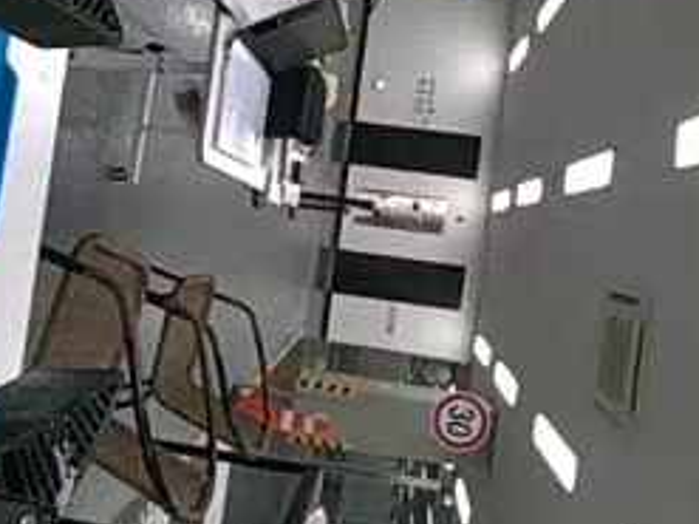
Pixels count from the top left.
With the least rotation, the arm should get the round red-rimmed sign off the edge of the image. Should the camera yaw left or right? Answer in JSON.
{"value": "left"}
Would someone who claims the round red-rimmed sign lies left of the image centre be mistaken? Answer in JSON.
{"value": "yes"}
